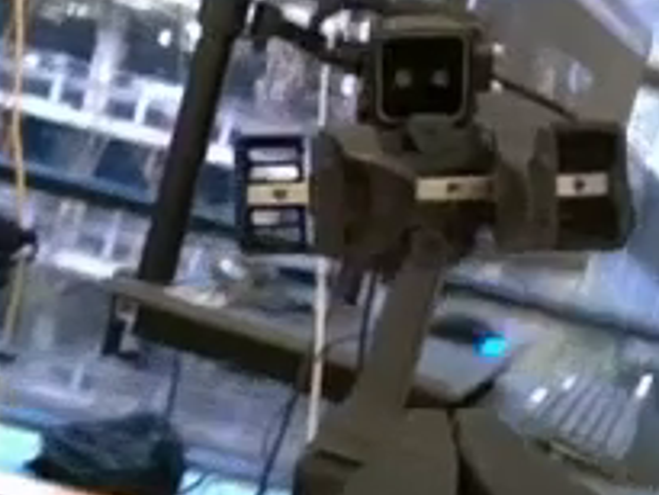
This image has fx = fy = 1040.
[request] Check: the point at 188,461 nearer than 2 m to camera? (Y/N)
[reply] N
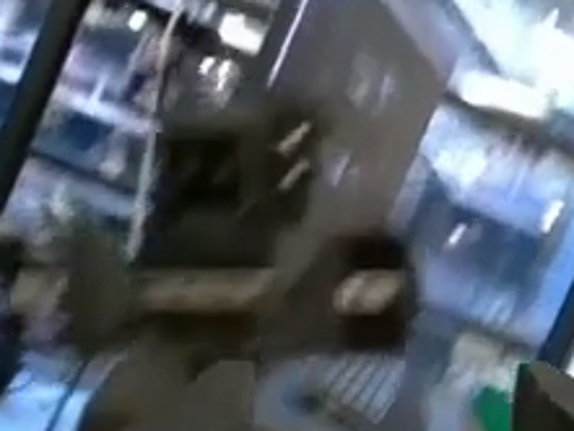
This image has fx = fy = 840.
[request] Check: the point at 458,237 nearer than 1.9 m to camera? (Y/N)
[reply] N
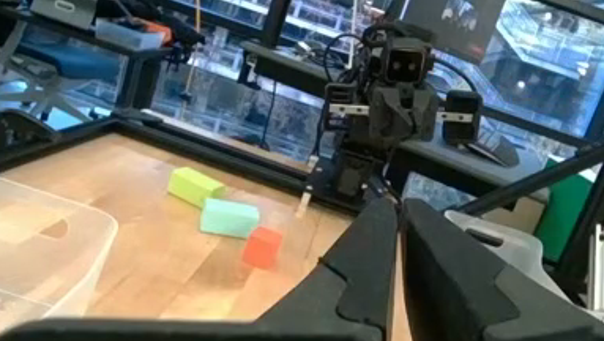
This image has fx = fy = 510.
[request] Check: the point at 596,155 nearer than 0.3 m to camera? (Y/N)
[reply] N
